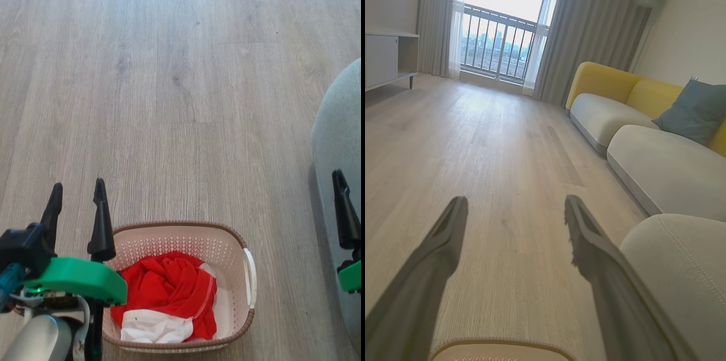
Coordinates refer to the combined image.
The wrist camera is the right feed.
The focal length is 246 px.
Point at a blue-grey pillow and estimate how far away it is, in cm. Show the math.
Pixel: (698, 107)
Edge pixels: (680, 92), (723, 121)
Span in the image = √((723 − 680)² + (121 − 92)²) = 52 px
Physical span ≈ 37.7 cm
Distance = focal length × physical span / span in the image = 246 × 37.7 / 52 = 178.4 cm
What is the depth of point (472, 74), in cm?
348.3
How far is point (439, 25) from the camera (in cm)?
310.2
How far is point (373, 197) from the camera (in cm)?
94.1
